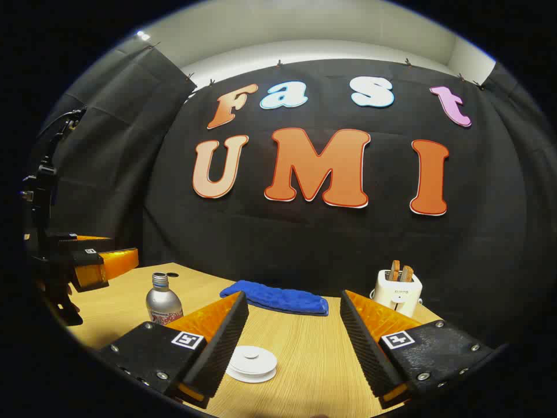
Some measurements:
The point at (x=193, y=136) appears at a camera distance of 802 millimeters.
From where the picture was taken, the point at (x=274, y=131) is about 654 millimeters away.
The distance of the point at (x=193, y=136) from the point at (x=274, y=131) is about 446 millimeters.
